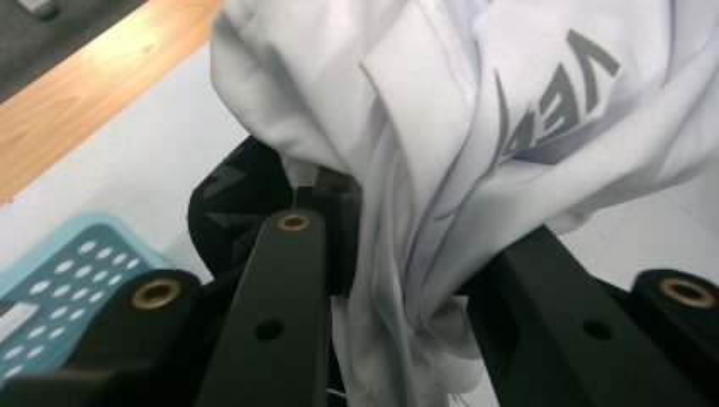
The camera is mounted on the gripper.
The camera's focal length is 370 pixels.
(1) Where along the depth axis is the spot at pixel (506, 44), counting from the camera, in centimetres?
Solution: The camera is 6.4 centimetres from the spot at pixel (506, 44).
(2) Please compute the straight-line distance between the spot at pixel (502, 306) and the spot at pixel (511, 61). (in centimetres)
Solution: About 4.5 centimetres.
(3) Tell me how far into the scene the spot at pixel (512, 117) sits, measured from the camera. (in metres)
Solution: I'd estimate 0.065 metres.
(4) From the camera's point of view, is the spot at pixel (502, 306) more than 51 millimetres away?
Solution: Yes
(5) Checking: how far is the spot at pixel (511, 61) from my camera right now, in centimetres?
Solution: Approximately 6.4 centimetres.
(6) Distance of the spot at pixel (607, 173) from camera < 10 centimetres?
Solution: Yes
